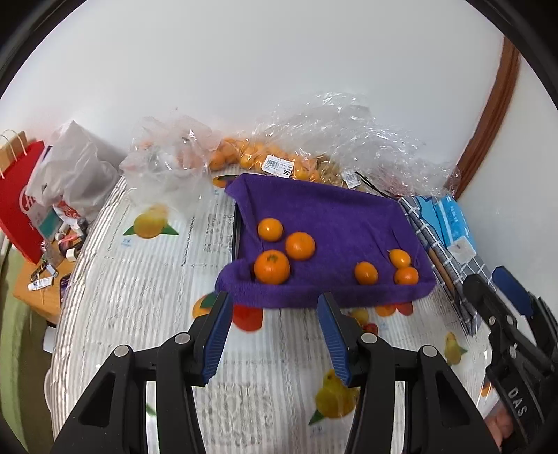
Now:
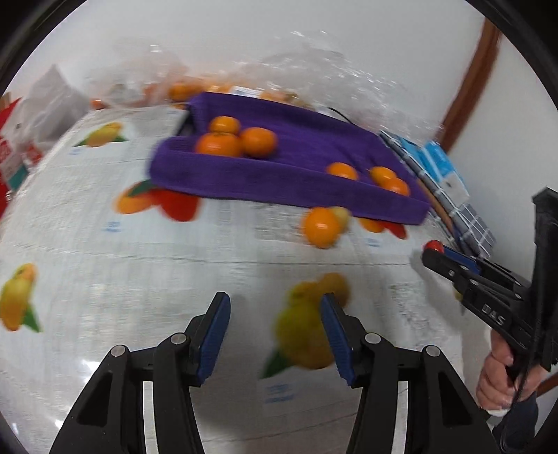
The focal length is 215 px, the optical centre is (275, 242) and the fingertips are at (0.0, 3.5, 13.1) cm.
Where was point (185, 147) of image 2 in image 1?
[246, 269]
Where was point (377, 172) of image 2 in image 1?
[395, 255]
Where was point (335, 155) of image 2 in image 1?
[361, 240]
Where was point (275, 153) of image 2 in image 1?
[314, 254]
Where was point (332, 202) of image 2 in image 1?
[358, 302]
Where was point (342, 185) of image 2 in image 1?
[367, 291]
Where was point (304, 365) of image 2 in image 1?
[333, 416]
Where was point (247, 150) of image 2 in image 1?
[291, 257]
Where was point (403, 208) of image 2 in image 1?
[412, 293]
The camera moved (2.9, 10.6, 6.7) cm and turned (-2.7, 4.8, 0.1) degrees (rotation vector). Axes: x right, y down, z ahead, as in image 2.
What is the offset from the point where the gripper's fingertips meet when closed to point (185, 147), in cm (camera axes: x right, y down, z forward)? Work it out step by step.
Same point in image 1: (246, 269)
Lens distortion: too large to triangulate
Estimated depth ≈ 16.8 cm
Right of the camera ≈ -8.2 cm
Down from the camera ≈ -8.6 cm
Offset = (right, down, depth) − fingertips = (-8.2, -8.6, 16.8) − (0.0, 3.5, 13.1) = (-8.2, -12.1, 3.7) cm
Between the fingers? no
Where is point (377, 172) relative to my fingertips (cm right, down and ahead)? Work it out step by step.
Same point in image 1: (395, 255)
Lens distortion: too large to triangulate
Estimated depth ≈ 26.9 cm
Right of the camera ≈ 14.5 cm
Down from the camera ≈ -10.0 cm
Offset = (right, down, depth) − fingertips = (14.5, -10.0, 26.9) − (0.0, 3.5, 13.1) = (14.5, -13.5, 13.8) cm
Between the fingers? no
